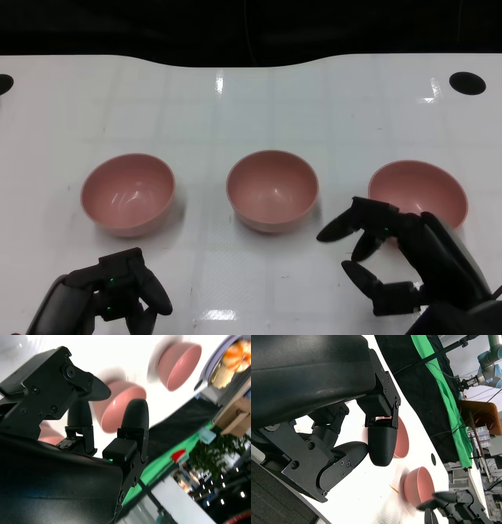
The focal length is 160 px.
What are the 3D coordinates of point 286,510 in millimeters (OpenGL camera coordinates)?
(-493, -430, -824)

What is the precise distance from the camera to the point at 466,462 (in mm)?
1068

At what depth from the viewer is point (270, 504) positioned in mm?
774

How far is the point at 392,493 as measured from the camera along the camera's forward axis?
38.0 centimetres

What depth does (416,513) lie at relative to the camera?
0.450m

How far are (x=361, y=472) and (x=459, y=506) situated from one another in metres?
0.180

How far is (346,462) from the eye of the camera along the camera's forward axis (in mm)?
108

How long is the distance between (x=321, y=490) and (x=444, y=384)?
995 millimetres

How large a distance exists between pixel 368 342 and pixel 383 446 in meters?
0.474

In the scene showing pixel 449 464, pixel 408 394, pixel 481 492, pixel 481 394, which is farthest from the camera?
pixel 481 394

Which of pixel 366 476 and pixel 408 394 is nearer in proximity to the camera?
pixel 366 476

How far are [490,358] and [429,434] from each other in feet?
2.232

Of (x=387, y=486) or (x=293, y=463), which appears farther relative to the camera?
(x=387, y=486)

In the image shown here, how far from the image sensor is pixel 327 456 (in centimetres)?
9.4

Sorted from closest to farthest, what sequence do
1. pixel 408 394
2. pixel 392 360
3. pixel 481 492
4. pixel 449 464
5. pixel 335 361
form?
pixel 335 361, pixel 392 360, pixel 408 394, pixel 449 464, pixel 481 492

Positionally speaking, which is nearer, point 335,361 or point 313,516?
point 335,361

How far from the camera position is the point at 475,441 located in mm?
1326

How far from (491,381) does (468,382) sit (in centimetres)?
22.0

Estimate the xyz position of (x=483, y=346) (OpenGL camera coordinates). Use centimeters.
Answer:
(114.2, 90.6, -167.8)

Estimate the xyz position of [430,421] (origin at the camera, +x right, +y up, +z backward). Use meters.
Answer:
(0.344, 0.053, -1.023)

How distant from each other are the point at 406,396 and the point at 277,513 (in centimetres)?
98.1

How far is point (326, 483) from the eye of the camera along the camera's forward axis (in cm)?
9.4

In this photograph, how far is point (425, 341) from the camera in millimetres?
794
